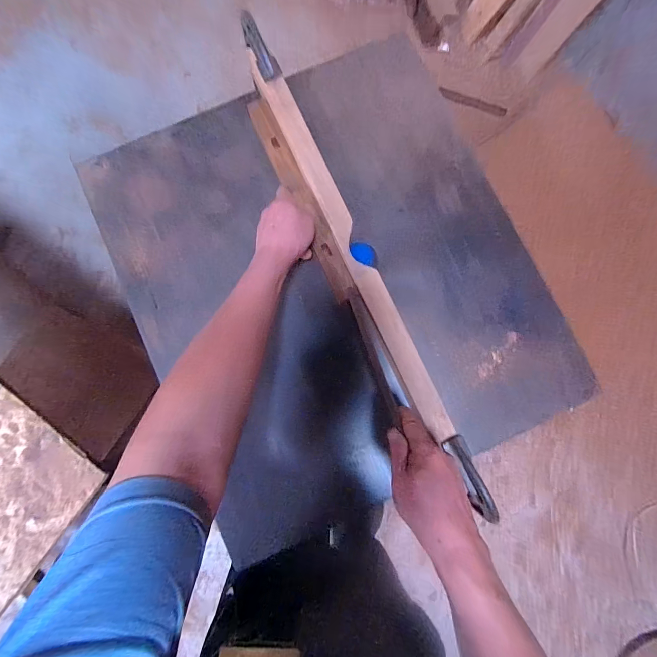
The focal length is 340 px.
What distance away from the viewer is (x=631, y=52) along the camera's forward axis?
1.092 m

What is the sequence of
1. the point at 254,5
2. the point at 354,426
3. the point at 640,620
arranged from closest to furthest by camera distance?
1. the point at 354,426
2. the point at 640,620
3. the point at 254,5

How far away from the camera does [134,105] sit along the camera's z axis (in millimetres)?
1401

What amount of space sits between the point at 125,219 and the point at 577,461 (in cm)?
153.8

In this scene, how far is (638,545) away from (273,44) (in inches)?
90.35

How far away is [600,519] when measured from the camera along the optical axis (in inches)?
47.55

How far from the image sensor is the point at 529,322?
1.592 ft

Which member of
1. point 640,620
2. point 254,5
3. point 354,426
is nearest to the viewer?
point 354,426

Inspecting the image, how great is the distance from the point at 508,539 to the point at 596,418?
54.3cm

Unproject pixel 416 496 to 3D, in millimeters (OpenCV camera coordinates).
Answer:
(84, 162, 324)

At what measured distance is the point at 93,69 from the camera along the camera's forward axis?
141.4 cm

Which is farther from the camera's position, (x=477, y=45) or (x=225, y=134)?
(x=477, y=45)

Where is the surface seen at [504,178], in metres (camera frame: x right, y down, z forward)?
(0.800, -0.683, 1.529)

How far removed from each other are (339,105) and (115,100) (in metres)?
1.400

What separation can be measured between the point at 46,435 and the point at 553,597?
1.582 meters

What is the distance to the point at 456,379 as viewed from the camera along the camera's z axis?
48.1 cm

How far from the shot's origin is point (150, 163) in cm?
52.7

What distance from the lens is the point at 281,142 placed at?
491mm

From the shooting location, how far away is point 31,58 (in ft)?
4.608

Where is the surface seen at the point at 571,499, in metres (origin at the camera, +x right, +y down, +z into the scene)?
(0.874, 0.614, 1.209)

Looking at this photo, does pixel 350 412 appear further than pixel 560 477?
No

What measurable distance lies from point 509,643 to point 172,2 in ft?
6.967

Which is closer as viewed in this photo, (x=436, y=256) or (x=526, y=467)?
(x=436, y=256)
